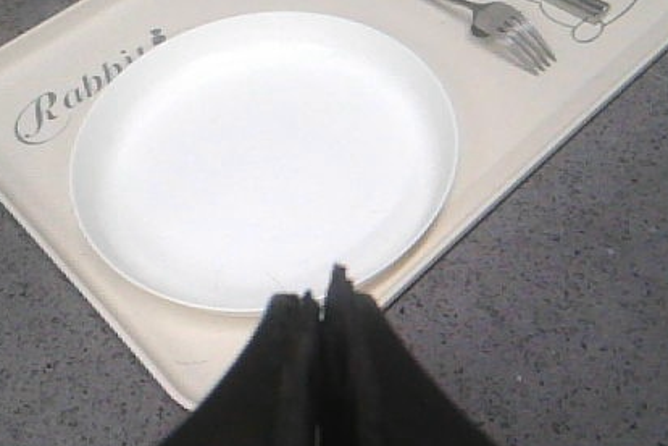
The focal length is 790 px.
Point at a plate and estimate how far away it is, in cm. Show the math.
Pixel: (276, 147)
Edges: (75, 208), (451, 111)
Size in the image = √((451 − 75)² + (208 − 111)²) = 388 px
True size ≈ 18.2 cm
Distance from the camera = focal length × true size / size in the image = 790 × 18.2 / 388 = 37.1 cm
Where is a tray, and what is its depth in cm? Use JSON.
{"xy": [10, 109], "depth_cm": 42.9}
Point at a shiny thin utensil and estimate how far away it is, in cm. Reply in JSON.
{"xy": [588, 7], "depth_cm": 44.8}
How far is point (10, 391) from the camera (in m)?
0.329
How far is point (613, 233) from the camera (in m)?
0.356
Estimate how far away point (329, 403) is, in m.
0.104
